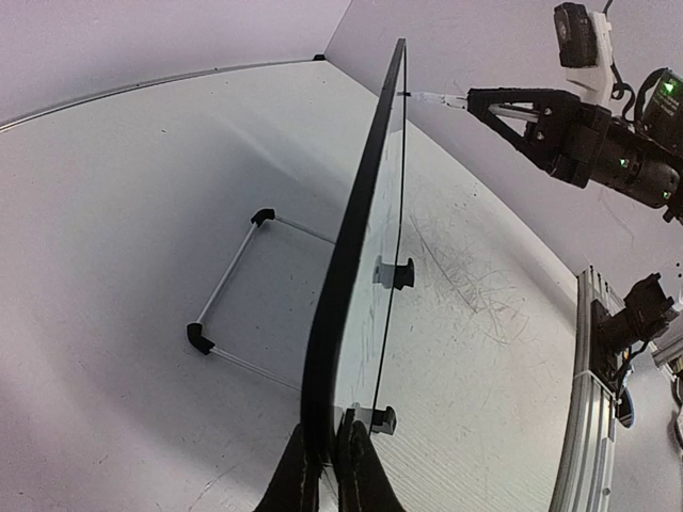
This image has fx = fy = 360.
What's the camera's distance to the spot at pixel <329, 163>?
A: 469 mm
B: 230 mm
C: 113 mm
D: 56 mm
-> A
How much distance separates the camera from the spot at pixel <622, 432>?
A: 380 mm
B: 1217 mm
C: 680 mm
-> A
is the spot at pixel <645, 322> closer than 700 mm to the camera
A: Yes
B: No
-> A
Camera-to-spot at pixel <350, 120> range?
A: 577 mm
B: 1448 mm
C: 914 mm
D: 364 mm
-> A
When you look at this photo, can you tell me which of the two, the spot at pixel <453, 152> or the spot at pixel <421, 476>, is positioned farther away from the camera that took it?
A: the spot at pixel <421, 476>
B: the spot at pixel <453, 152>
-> B
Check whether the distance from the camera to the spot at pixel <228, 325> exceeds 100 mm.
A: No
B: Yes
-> B
